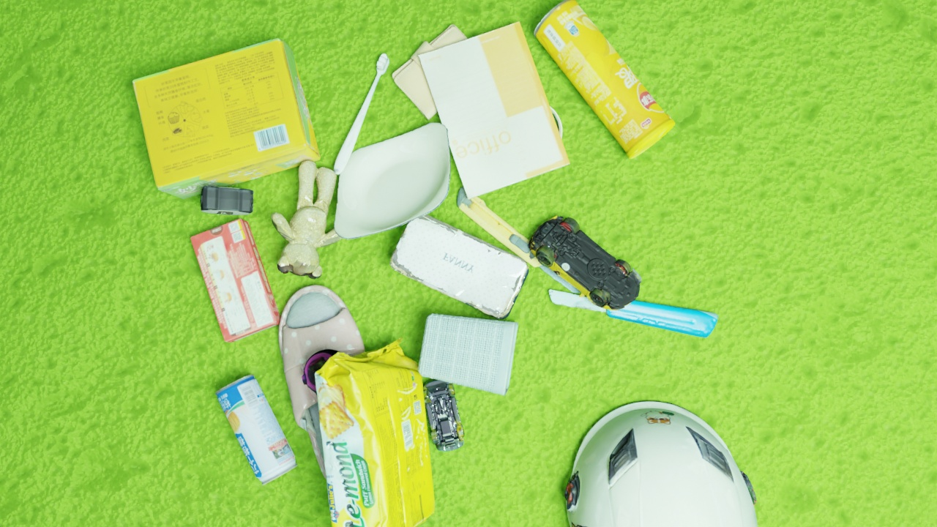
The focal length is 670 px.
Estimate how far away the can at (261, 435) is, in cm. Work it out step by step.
Endpoints: (233, 381), (281, 476)
True size ~ 13.7 cm
Size in the image = sqrt((281 - 233)**2 + (476 - 381)**2) = 106 px
Distance from the camera = focal length * true size / size in the image = 670 * 13.7 / 106 = 86.6 cm
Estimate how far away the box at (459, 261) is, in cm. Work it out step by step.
Endpoints: (400, 238), (518, 293)
True size ~ 16.9 cm
Size in the image = sqrt((518 - 400)**2 + (293 - 238)**2) = 130 px
Distance from the camera = focal length * true size / size in the image = 670 * 16.9 / 130 = 87.1 cm
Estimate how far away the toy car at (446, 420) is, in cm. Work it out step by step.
Endpoints: (435, 380), (451, 450)
True size ~ 9.3 cm
Size in the image = sqrt((451 - 435)**2 + (450 - 380)**2) = 72 px
Distance from the camera = focal length * true size / size in the image = 670 * 9.3 / 72 = 86.5 cm
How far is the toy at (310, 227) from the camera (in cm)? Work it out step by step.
Endpoints: (306, 160), (313, 278)
True size ~ 15.7 cm
Size in the image = sqrt((313 - 306)**2 + (278 - 160)**2) = 118 px
Distance from the camera = focal length * true size / size in the image = 670 * 15.7 / 118 = 89.1 cm
